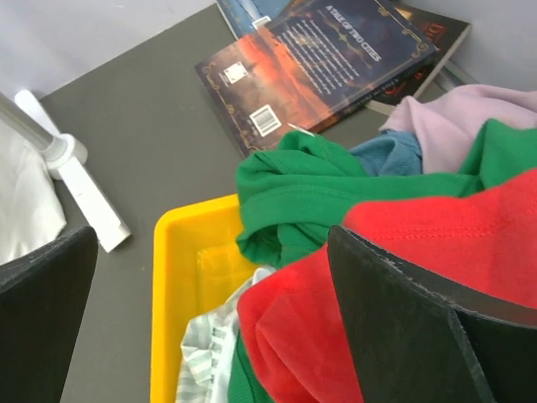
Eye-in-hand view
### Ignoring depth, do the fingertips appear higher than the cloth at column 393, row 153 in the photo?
no

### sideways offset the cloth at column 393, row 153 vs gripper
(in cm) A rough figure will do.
11 cm to the right

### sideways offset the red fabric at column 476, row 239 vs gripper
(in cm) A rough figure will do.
11 cm to the right

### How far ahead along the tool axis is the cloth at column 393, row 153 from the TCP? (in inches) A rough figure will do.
approx. 4 in

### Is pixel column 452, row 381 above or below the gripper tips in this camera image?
below

